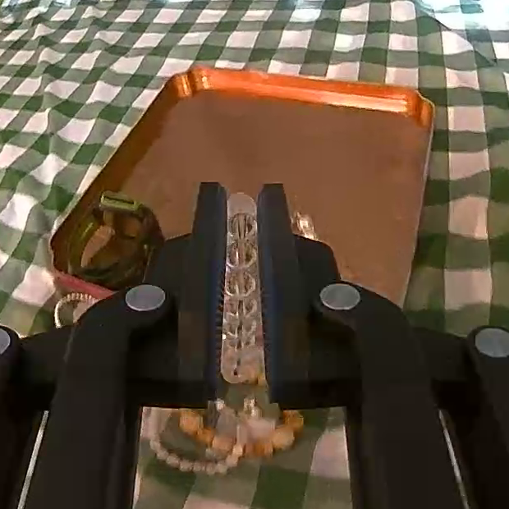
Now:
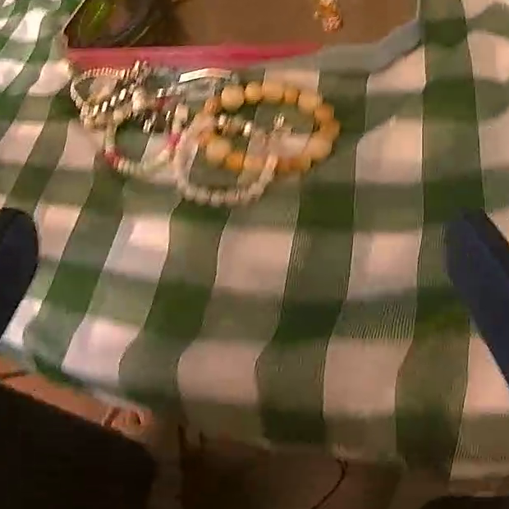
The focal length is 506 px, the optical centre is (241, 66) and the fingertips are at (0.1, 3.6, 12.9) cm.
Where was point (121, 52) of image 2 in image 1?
[106, 289]
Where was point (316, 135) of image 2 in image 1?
[281, 426]
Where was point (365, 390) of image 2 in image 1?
out of view
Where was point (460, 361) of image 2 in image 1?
out of view
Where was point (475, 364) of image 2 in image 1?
out of view
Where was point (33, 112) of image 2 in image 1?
[16, 318]
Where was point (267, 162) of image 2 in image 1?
[235, 448]
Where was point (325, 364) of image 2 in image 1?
out of view
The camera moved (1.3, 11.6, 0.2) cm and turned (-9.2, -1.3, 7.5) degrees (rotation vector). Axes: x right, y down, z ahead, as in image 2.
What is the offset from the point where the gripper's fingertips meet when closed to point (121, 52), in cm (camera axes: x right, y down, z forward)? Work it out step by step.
In image 1: (106, 289)
Lens distortion: too large to triangulate
Depth by eye ≈ 31.9 cm
Right of the camera = (x − centre x) × depth ÷ focal length = (121 − 241) × 31.9 ÷ 506 = -7.6 cm
Down from the camera = (y − centre y) × depth ÷ focal length = (52 − 66) × 31.9 ÷ 506 = -0.9 cm
From the fingertips = (right, down, depth) − fingertips = (-7.6, -0.9, 31.9) − (0.1, 3.6, 12.9) = (-7.7, -4.5, 19.0) cm
Would closing now pinch that exact spot? no
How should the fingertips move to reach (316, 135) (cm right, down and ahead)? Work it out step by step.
In image 1: (281, 426)
Lens distortion: too large to triangulate
Depth by eye ≈ 24.1 cm
Right of the camera = (x − centre x) × depth ÷ focal length = (316 − 241) × 24.1 ÷ 506 = 3.6 cm
Down from the camera = (y − centre y) × depth ÷ focal length = (135 − 66) × 24.1 ÷ 506 = 3.3 cm
From the fingertips = (right, down, depth) − fingertips = (3.6, 3.3, 24.1) − (0.1, 3.6, 12.9) = (3.5, -0.3, 11.2) cm
Would closing now pinch that exact spot? no
